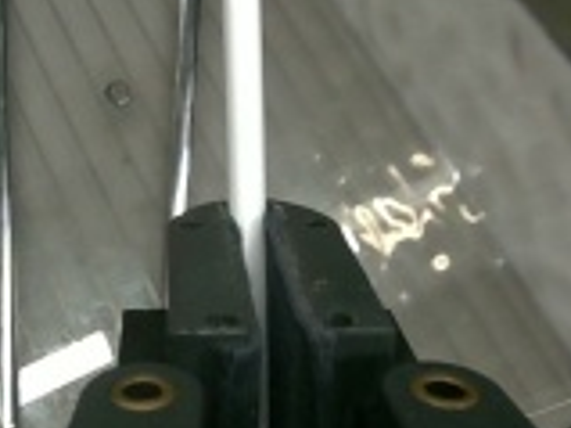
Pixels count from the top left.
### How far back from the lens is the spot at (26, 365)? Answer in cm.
17.3 cm.

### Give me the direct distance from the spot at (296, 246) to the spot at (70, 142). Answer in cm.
12.1 cm.

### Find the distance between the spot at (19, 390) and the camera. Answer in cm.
17.0 cm.

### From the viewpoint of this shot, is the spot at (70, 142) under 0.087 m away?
No.

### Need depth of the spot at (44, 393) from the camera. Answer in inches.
6.7 in.

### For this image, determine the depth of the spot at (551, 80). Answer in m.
0.175 m.

